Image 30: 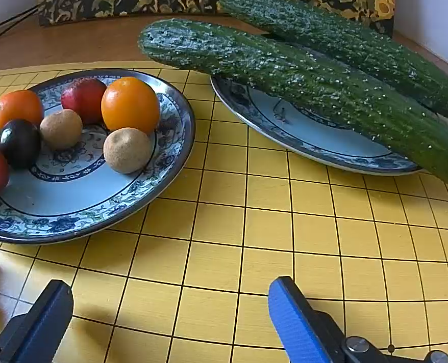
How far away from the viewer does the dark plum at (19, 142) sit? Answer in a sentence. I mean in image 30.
The estimated depth of the dark plum at (19, 142) from the camera is 14.1 cm.
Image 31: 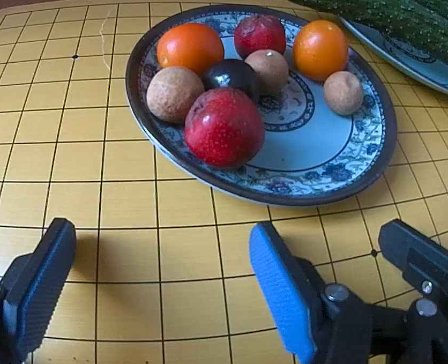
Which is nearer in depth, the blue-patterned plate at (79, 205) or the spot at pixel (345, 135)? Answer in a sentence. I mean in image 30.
From the camera's viewpoint, the closer of the blue-patterned plate at (79, 205) and the spot at pixel (345, 135) is the blue-patterned plate at (79, 205).
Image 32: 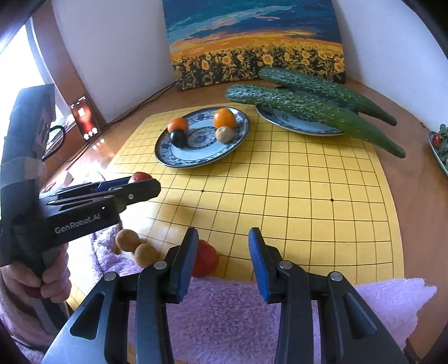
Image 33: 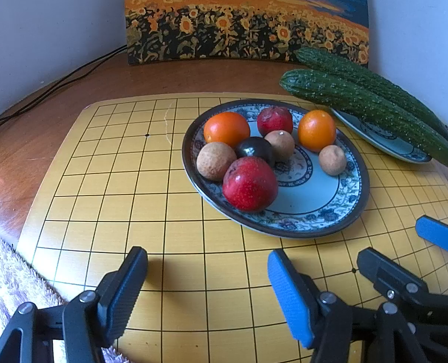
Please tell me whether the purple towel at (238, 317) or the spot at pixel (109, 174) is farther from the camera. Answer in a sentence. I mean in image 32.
Comparing the spot at pixel (109, 174) and the purple towel at (238, 317), the more distant object is the spot at pixel (109, 174).
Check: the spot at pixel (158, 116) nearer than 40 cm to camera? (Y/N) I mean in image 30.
Y
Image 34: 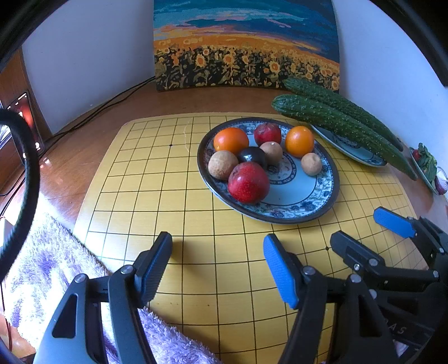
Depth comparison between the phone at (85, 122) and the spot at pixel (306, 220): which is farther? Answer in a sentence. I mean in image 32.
In terms of distance to the camera, between the phone at (85, 122) and the spot at pixel (306, 220) the larger belongs to the phone at (85, 122).
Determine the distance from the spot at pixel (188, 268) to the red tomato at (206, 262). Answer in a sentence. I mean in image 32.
The Euclidean distance from the spot at pixel (188, 268) to the red tomato at (206, 262) measures 3.9 cm.
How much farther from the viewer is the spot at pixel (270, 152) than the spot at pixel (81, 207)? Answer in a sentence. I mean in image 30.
Behind the spot at pixel (81, 207), at a greater camera distance, sits the spot at pixel (270, 152), by 4.2 cm.
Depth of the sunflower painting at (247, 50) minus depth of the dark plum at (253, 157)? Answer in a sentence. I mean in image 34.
The sunflower painting at (247, 50) sits deeper in the scene than the dark plum at (253, 157), by 14.7 cm.
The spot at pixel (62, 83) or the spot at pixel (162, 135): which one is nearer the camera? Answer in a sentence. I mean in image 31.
From the camera's viewpoint, the closer of the spot at pixel (62, 83) and the spot at pixel (162, 135) is the spot at pixel (162, 135).
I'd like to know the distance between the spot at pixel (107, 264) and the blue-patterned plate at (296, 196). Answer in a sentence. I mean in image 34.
The direct distance between the spot at pixel (107, 264) and the blue-patterned plate at (296, 196) works out to 17.3 cm.
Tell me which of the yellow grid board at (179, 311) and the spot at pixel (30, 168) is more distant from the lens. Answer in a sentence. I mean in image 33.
Out of the yellow grid board at (179, 311) and the spot at pixel (30, 168), the one further from the camera is the spot at pixel (30, 168).
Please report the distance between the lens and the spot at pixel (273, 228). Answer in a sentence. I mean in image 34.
In camera coordinates, the spot at pixel (273, 228) has a depth of 13.1 cm.
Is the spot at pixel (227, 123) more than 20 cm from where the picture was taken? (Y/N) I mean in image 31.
N
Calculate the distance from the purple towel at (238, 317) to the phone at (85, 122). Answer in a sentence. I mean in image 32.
The distance of the purple towel at (238, 317) from the phone at (85, 122) is about 64.5 cm.
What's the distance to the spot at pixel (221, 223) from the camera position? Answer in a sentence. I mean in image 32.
Relative to the camera, the spot at pixel (221, 223) sits at a depth of 16.6 cm.
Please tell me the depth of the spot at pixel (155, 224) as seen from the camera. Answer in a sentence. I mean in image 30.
The photo places the spot at pixel (155, 224) at a depth of 14.3 cm.
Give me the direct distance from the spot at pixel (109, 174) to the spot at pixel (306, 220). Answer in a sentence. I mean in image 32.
distance from the spot at pixel (109, 174) to the spot at pixel (306, 220) is roughly 32.1 cm
